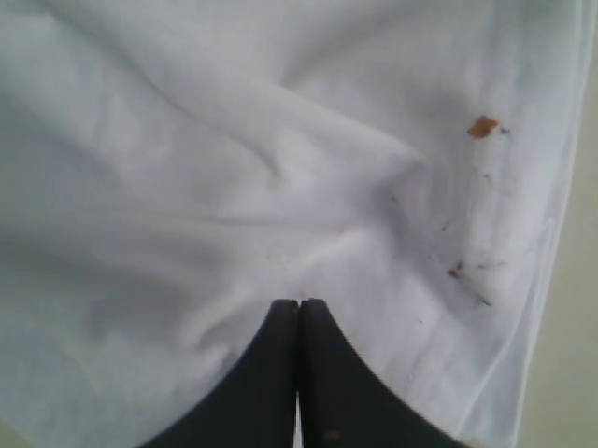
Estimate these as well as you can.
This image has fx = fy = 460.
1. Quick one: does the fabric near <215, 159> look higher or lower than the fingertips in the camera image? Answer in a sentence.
In the camera image, the fabric near <215, 159> appears higher than the fingertips.
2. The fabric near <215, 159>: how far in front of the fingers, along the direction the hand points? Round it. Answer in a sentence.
Moving straight along its axis, the tool tip reaches the level of the fabric near <215, 159> after 0.09 m.
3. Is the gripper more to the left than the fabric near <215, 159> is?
no
